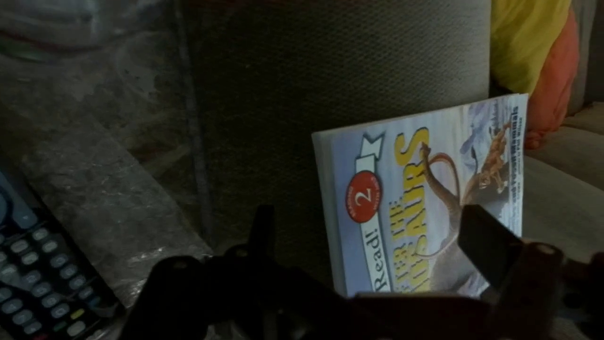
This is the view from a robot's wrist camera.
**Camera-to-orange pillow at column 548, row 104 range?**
36.4 inches

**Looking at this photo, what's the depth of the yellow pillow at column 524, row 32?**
27.7 inches

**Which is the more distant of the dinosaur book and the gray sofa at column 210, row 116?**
The gray sofa

